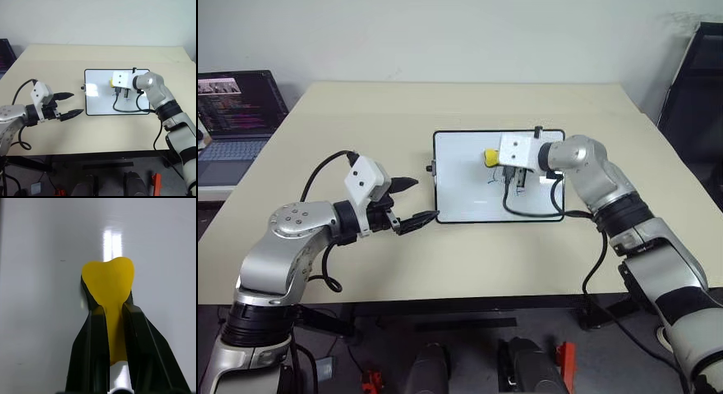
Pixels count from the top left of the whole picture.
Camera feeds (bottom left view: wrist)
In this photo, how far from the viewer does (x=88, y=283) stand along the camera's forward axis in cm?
10.3

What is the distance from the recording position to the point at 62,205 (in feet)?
0.432

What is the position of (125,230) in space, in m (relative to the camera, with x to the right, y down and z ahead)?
(0.023, -0.055, 0.134)

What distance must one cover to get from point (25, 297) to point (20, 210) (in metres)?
0.071

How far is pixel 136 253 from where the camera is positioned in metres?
0.133

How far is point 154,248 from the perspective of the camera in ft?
0.441

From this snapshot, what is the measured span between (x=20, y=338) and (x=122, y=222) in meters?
0.124

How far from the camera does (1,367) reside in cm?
11.9

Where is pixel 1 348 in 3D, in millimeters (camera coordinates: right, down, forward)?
(-73, 40, 120)

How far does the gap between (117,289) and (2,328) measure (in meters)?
0.092

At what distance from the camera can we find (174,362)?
0.199 ft

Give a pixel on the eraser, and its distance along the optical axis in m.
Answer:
(108, 285), 0.102 m

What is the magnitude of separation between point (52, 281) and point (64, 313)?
0.026 metres

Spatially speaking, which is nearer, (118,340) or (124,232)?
(118,340)

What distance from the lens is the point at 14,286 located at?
0.124 metres

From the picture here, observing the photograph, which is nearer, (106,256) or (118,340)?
(118,340)

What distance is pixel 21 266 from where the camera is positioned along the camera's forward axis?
4.93 inches
